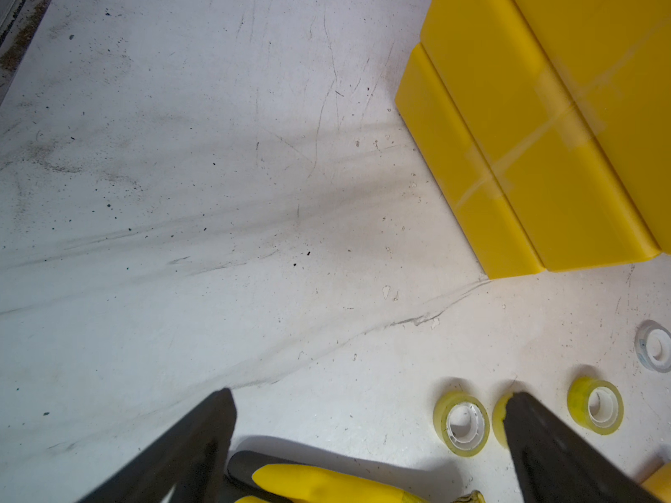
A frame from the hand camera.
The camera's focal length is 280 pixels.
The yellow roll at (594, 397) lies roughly 12 inches from the fingertips.
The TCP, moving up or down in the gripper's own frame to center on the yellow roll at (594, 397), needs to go 7 inches down.
